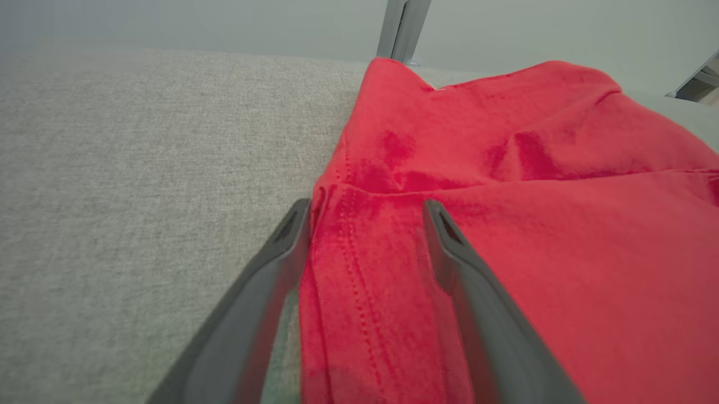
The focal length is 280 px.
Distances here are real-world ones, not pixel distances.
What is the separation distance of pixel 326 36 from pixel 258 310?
19.48 inches

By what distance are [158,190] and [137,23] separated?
43.6 centimetres

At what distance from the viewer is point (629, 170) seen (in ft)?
0.452

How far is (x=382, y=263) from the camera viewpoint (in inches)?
3.91

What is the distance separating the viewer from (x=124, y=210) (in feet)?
0.334

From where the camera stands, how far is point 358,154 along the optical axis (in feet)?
0.385

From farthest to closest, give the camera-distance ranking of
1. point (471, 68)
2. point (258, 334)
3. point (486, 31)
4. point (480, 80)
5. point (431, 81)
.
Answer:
point (471, 68) > point (486, 31) > point (431, 81) > point (480, 80) > point (258, 334)

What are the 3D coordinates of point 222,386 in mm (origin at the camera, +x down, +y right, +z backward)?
(39, -27, -53)

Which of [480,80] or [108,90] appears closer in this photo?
[108,90]

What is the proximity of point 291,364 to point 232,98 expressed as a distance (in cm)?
14.3

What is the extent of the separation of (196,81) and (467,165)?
0.551 feet

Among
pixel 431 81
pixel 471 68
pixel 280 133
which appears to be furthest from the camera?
pixel 471 68

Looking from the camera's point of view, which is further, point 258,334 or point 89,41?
point 89,41

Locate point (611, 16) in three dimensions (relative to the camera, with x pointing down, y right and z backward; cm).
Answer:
(-37.4, 53.1, -54.5)

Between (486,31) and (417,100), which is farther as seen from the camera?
(486,31)

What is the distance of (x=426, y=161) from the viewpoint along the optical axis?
0.448 feet

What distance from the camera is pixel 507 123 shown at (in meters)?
0.164

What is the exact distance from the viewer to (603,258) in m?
0.109

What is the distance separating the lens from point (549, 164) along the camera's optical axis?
13.8cm

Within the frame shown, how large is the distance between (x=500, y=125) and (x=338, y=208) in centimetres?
11.8

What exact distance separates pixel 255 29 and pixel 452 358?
502mm

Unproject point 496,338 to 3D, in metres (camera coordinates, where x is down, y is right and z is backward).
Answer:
(0.032, 0.030, -0.060)

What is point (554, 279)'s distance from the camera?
0.332 ft
